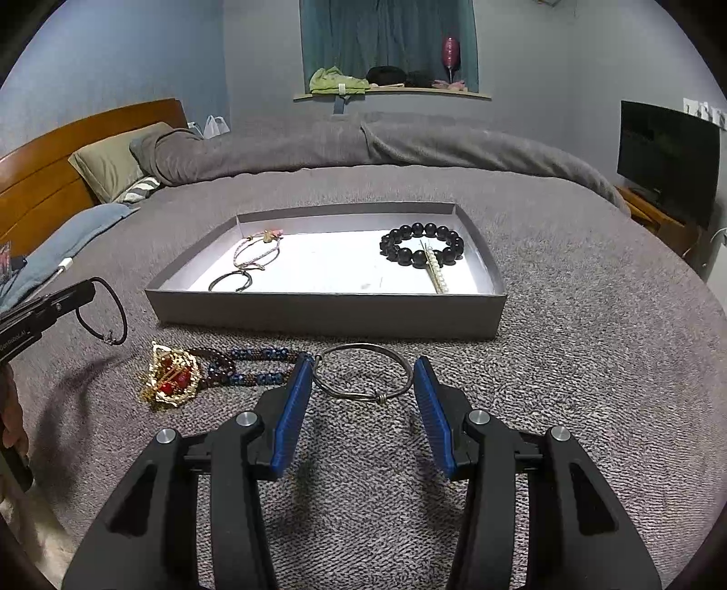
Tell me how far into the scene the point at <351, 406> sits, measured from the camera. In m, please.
0.145 m.

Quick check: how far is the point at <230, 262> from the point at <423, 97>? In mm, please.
2250 mm.

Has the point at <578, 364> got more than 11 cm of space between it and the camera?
Yep.

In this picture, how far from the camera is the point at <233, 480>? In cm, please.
5.3 cm.

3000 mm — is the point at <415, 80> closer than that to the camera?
Yep.

